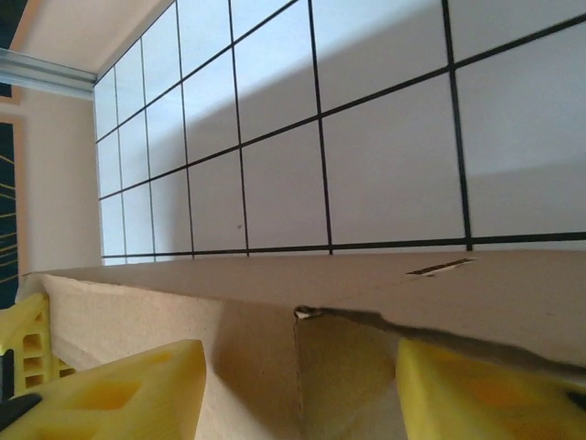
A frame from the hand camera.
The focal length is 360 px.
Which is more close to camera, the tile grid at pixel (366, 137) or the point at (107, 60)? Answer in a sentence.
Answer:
It's the tile grid at pixel (366, 137).
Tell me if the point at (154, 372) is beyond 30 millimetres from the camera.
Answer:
Yes
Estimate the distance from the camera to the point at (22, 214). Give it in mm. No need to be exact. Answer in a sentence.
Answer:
The depth is 598 millimetres.
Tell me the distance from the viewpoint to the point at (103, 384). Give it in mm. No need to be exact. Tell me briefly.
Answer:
About 70 millimetres.
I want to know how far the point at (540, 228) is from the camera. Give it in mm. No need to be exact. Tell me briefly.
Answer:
Close to 179 millimetres.
